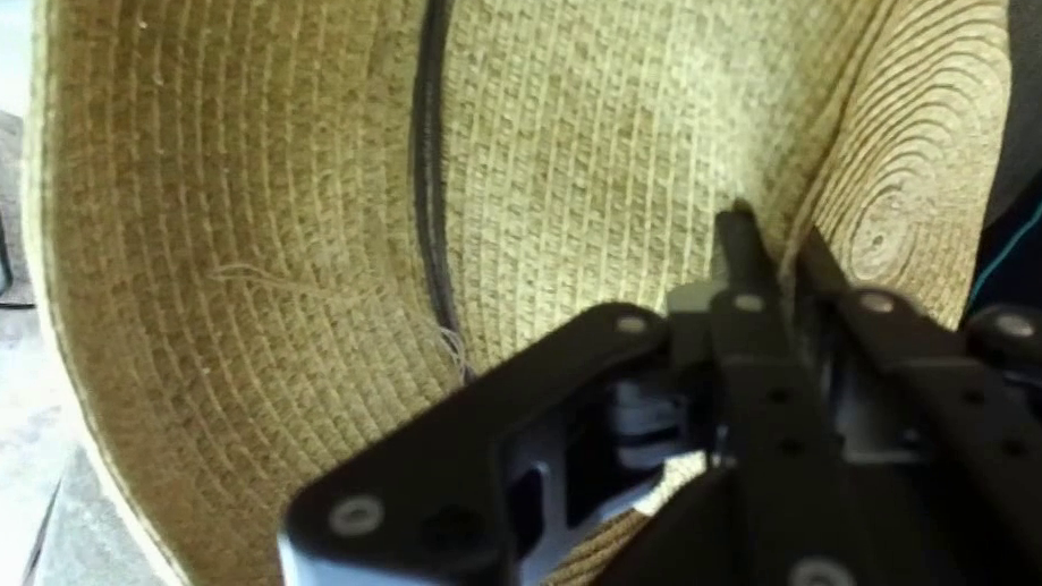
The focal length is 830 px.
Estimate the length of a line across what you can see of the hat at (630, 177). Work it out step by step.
Actual size ≈ 18.9 cm
Edge pixels: (28, 177), (990, 177)
Size in the image = 990 - 28 = 962 px
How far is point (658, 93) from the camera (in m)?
0.17
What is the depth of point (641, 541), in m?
0.08
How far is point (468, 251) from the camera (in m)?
0.20
